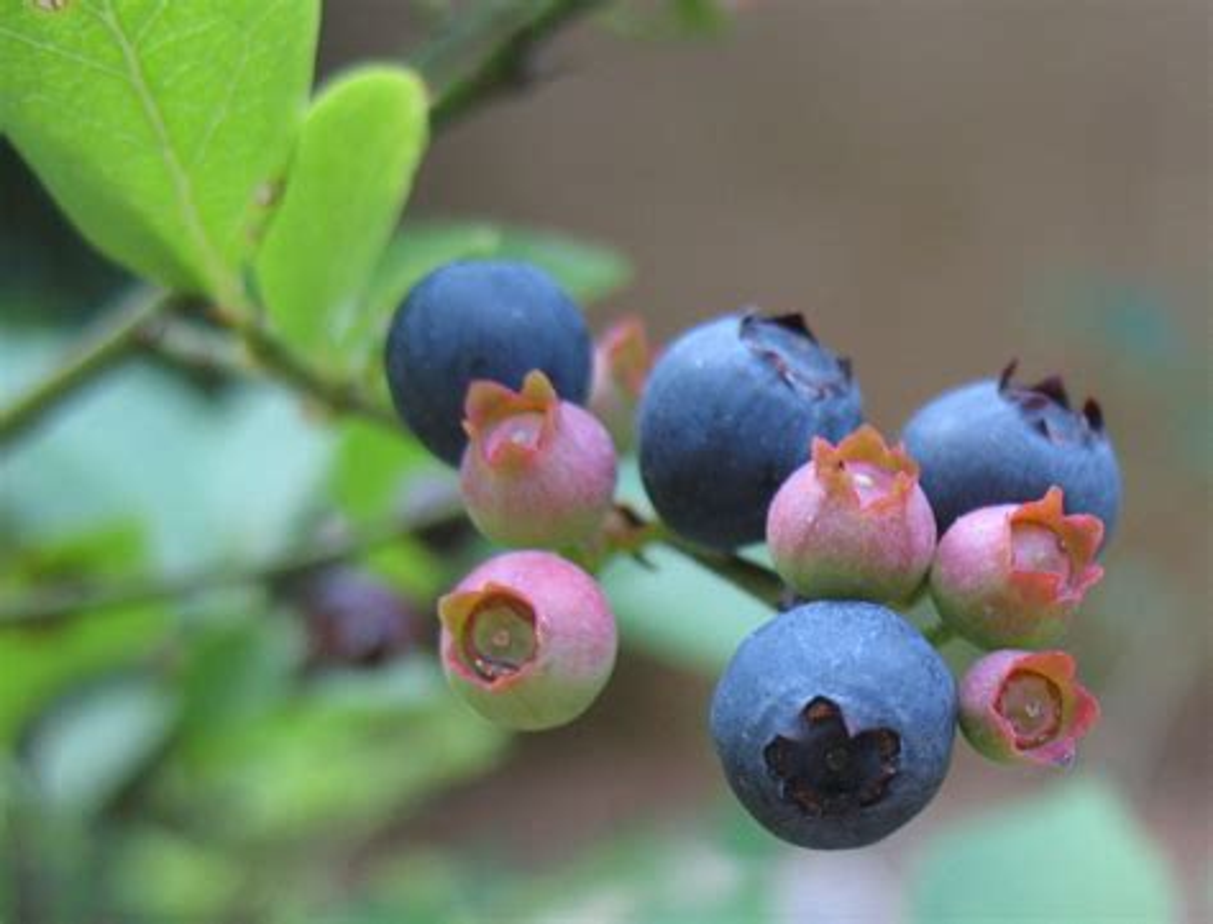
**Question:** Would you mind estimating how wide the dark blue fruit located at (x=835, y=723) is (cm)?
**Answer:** 1.4 cm.

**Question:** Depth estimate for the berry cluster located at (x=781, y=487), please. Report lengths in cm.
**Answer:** 16.1 cm.

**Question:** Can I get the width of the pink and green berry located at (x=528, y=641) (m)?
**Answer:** 0.010 m.

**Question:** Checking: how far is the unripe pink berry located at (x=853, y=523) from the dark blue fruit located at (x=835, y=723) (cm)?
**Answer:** 1.3 cm.

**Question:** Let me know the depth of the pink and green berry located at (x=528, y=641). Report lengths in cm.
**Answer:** 15.4 cm.

